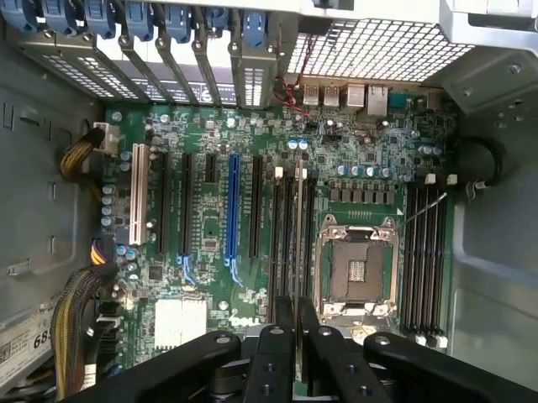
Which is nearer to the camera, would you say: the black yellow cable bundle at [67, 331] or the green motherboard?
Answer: black yellow cable bundle
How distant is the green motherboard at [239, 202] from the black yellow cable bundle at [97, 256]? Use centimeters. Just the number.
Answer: 12.2
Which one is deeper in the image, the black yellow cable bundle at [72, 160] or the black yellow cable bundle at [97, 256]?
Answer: black yellow cable bundle at [97, 256]
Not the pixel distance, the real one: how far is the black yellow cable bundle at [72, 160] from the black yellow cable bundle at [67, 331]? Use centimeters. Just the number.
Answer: 11.2
